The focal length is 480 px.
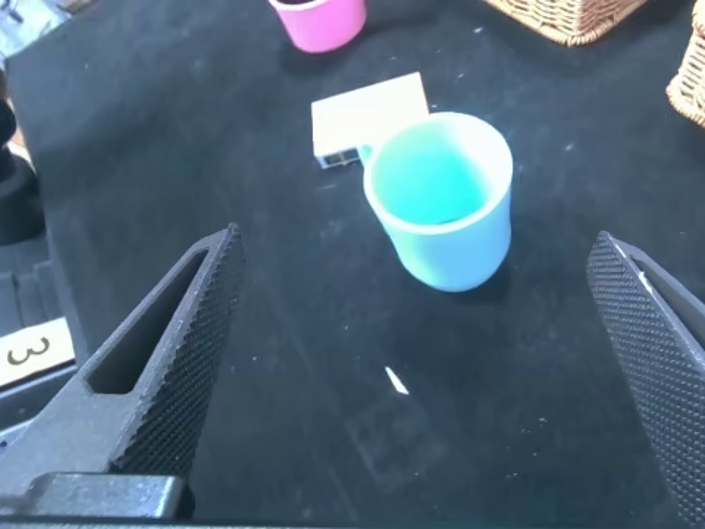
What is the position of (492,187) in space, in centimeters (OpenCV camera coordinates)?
(8.2, -4.5, 27.3)

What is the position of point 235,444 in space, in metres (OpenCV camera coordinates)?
(-0.076, 0.119, 0.318)

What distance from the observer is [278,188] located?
409 mm

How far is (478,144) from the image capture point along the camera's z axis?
0.264 meters

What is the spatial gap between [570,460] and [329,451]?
0.140 meters

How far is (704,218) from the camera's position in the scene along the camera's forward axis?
11.28 inches

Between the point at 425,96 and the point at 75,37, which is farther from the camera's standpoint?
the point at 75,37

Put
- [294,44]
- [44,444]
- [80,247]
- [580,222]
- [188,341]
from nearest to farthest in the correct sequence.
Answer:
[44,444]
[188,341]
[580,222]
[80,247]
[294,44]

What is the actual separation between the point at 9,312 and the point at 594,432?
1.712 ft

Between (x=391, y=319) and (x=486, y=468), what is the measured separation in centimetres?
10.9

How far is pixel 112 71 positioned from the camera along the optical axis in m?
0.577

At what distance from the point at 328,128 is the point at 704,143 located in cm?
27.6

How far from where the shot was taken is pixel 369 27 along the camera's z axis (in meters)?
0.471

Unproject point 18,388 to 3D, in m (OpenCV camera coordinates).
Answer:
(-0.292, 0.109, 0.430)

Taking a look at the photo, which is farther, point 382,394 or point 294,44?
point 294,44

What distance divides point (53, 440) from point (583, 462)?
25.7 centimetres

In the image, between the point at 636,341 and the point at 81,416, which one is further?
the point at 636,341

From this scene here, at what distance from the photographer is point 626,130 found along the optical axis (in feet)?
1.086

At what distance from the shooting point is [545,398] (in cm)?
27.0

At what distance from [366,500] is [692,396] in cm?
22.9

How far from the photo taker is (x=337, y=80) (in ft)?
1.475

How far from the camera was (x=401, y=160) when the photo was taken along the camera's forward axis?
27.6 cm

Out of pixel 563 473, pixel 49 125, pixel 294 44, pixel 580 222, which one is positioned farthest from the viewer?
pixel 49 125
